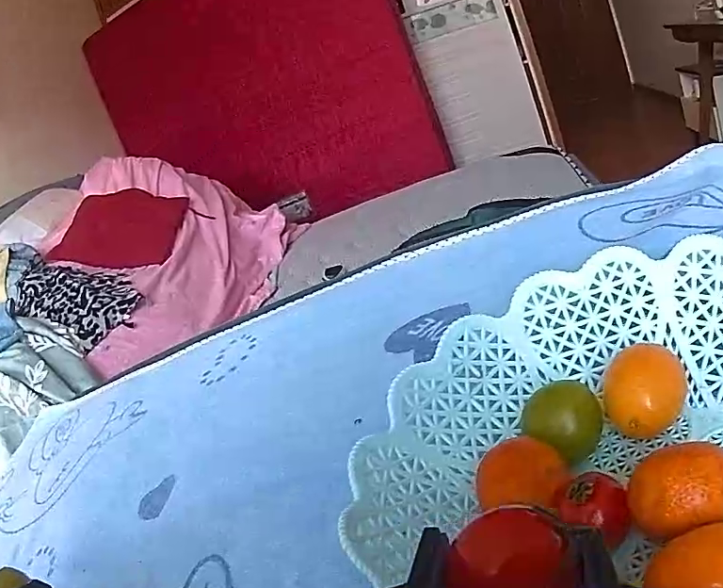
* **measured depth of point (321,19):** 2.85 metres.
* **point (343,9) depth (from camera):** 2.81 metres.
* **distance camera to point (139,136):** 3.29 metres.
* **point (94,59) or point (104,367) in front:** Point (104,367).
